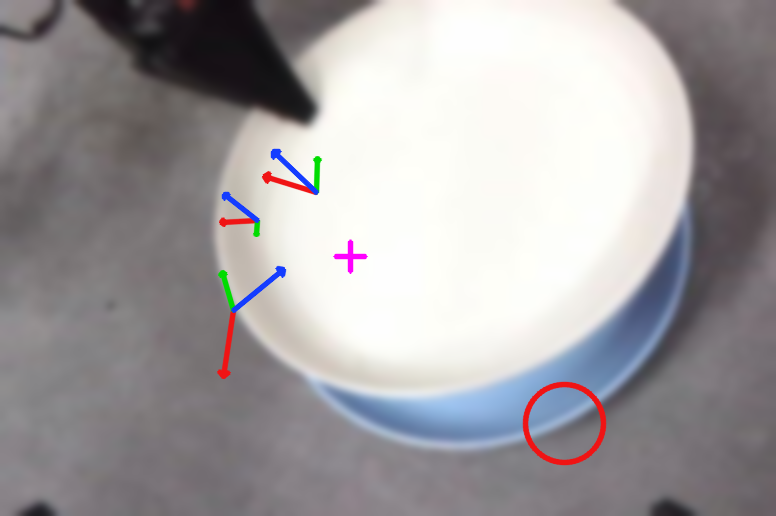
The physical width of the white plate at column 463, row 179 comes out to 0.203 meters.
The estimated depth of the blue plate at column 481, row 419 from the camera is 0.366 meters.
